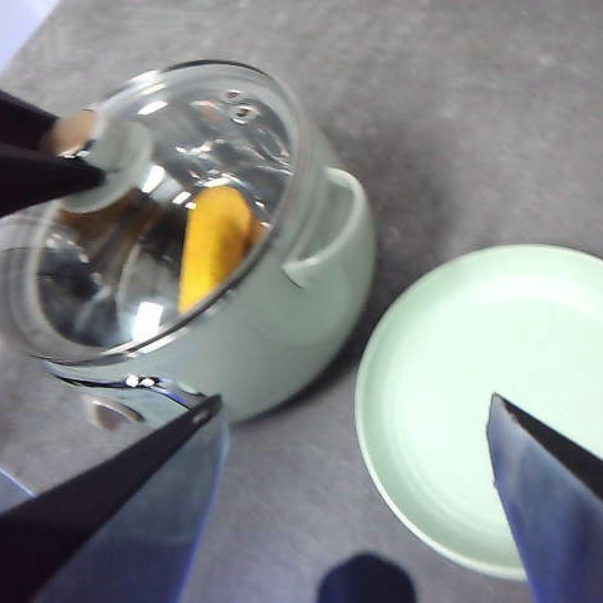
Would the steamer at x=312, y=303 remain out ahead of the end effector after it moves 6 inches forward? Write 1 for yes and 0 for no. 1
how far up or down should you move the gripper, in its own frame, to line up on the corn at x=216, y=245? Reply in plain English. Go 1.5 inches down.
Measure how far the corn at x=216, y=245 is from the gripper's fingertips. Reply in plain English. roughly 11.9 inches
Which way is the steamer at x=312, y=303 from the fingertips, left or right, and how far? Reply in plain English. Approximately 1.1 inches to the left.
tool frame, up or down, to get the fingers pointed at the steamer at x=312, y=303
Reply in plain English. Go down.
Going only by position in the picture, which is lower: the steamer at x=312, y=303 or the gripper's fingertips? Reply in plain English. The gripper's fingertips are lower in the picture.
